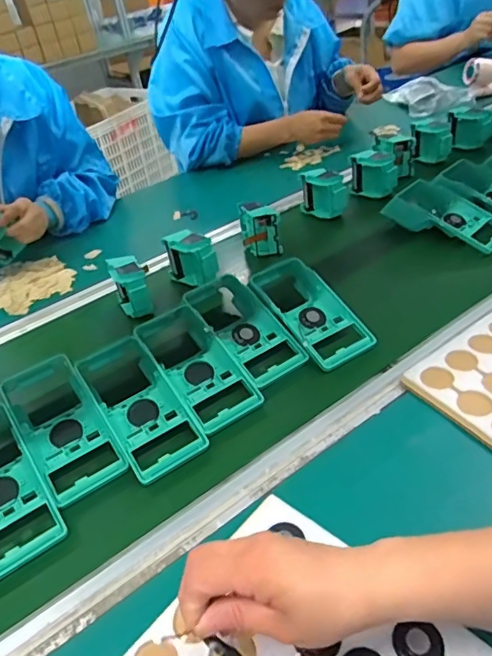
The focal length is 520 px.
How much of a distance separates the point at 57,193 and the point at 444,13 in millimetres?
1307

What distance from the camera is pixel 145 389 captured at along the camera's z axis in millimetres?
601

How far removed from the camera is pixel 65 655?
40.4 cm

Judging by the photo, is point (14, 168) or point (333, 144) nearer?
point (14, 168)

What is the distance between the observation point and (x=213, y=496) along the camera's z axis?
19.46 inches

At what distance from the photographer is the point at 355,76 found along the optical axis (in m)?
1.162

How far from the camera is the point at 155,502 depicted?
1.666 feet

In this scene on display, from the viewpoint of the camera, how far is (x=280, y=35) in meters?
1.160

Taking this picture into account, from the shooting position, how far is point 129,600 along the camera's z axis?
1.419 ft

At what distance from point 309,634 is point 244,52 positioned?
3.657 feet

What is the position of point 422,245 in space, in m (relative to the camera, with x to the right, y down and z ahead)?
(0.273, -0.127, 0.799)

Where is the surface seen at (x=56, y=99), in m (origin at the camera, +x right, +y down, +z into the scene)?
(-0.359, -0.432, 0.981)

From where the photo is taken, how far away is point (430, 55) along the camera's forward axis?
5.332ft

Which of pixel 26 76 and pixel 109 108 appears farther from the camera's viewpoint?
pixel 109 108

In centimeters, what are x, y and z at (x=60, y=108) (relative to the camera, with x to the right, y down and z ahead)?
(-35.4, -41.9, 98.9)

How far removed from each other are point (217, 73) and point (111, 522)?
97.6cm

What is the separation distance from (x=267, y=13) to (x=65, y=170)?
21.67 inches

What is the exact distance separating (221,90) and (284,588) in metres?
1.091

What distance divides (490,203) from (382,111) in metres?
0.650

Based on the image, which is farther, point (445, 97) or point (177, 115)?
point (445, 97)

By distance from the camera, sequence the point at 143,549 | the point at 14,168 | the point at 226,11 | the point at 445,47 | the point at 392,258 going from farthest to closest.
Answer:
the point at 445,47 → the point at 226,11 → the point at 14,168 → the point at 392,258 → the point at 143,549

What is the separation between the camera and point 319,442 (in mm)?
525

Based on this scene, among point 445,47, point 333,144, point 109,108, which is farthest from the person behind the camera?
point 109,108
